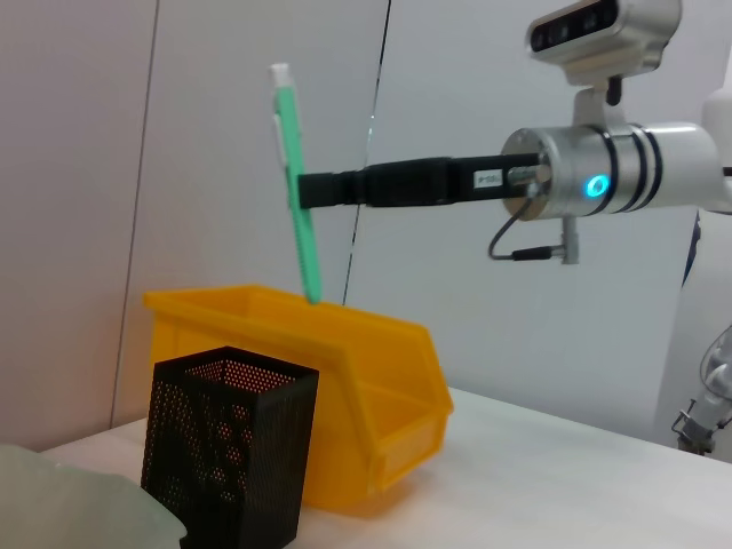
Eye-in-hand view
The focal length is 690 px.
Where in the image do you see the yellow bin, and how far from the camera (in cm)? (344, 376), 46.1 cm
Please compute the straight-line distance between the spot at (602, 236) and the spot at (669, 79). Measure in cm. roughly 19.1 cm
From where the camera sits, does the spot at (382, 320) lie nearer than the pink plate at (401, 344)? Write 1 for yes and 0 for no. not in view
